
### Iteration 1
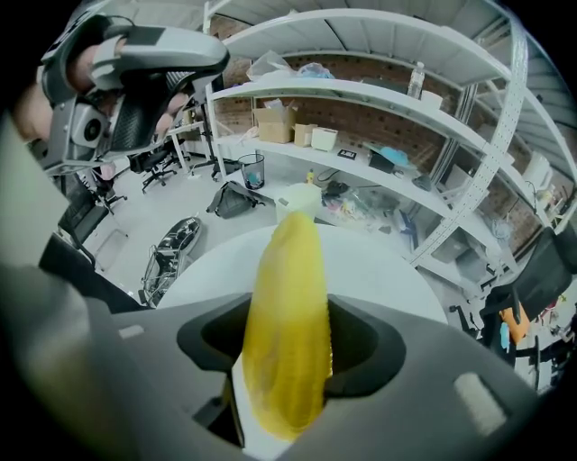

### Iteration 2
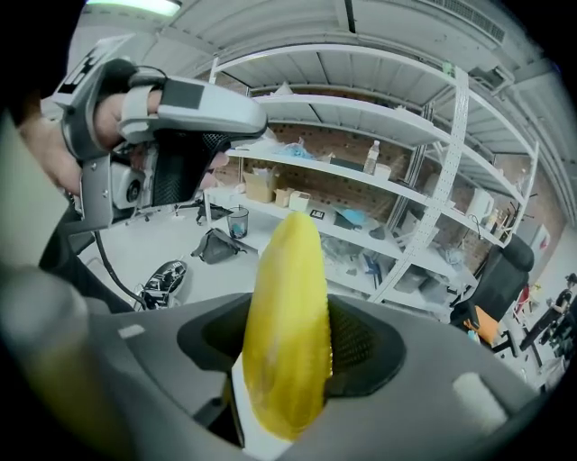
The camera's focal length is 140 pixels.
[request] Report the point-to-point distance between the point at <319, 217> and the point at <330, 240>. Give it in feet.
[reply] About 1.4 ft.
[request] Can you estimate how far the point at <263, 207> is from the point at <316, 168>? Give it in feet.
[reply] Roughly 1.7 ft.
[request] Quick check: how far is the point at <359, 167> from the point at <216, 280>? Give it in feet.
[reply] It's about 4.6 ft.
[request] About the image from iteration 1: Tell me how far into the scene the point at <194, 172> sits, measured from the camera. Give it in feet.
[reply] Depth: 6.1 ft.
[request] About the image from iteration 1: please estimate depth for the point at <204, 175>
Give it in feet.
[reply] That's 5.8 ft.
